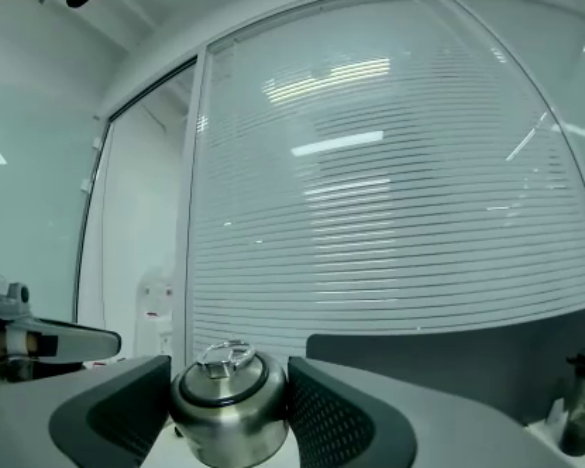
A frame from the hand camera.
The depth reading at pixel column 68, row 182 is 81.4 cm.
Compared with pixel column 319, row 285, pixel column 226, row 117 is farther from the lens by 21.3 cm.
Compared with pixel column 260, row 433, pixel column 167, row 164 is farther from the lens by 194.0 cm.
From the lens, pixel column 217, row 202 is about 62.9 cm away.
